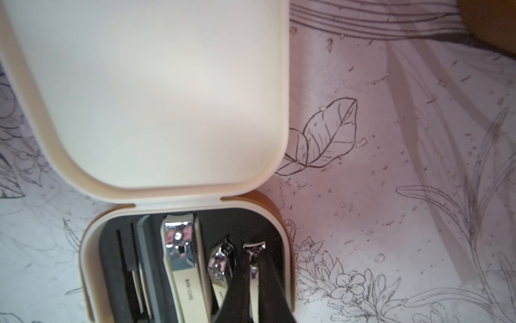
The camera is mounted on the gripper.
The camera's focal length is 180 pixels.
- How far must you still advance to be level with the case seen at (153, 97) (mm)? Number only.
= 13
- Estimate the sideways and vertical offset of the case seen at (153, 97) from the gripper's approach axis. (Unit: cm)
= left by 4.2, up by 7.5
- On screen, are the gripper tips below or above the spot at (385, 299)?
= above
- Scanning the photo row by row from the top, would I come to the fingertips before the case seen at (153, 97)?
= no
